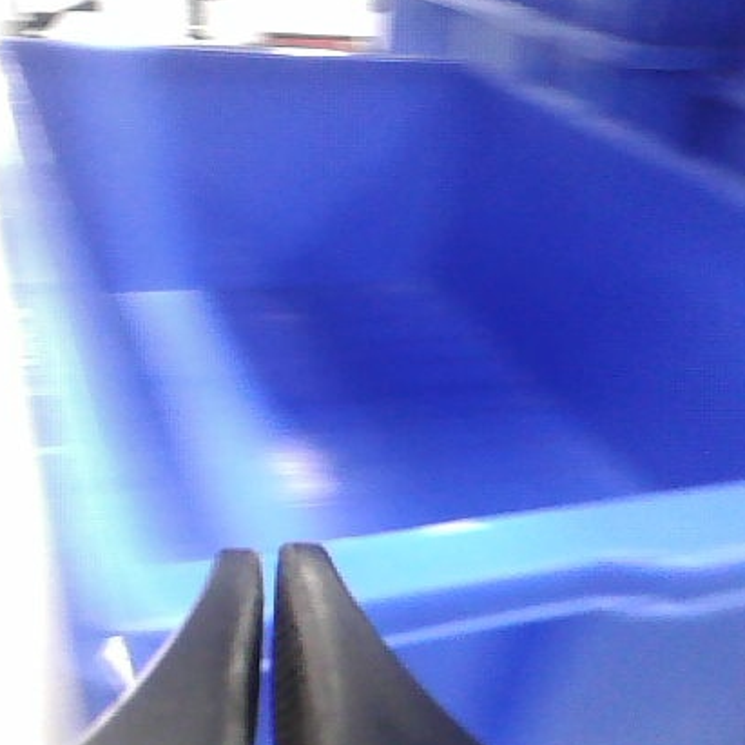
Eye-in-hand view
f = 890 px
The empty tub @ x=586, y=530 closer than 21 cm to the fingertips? Yes
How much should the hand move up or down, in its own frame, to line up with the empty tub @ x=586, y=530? 2.7 cm down
